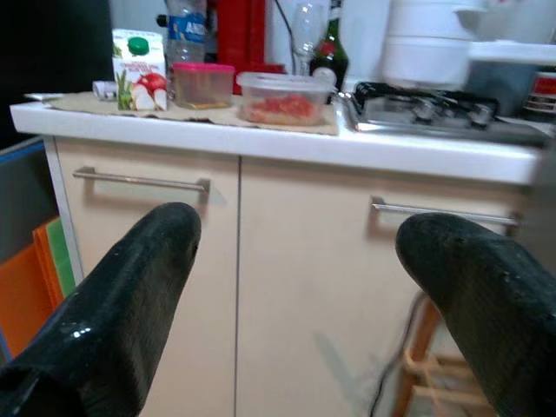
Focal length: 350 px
1 m: is point (221, 51) farther than that from the camera? no
Could you tell me how far apart point (414, 397) and point (256, 284) really are? Roughly is fine. Reply in plain English. Roughly 0.31 m.
Given point (348, 72) and point (44, 221), return the one closer to the camera. Reply in plain English. point (44, 221)
Along the viewing direction, how far away is point (414, 397)? Roughly is fine. Reply in plain English. I'd estimate 0.57 m.
How far is point (212, 95) from me, looking through this camera? Roughly is fine. Reply in plain English. It's 0.56 m away.
Roughly how far is point (380, 234) from point (44, 221) in the actual scene? Roughly is fine. Reply in plain English. Best guess: 0.55 m.
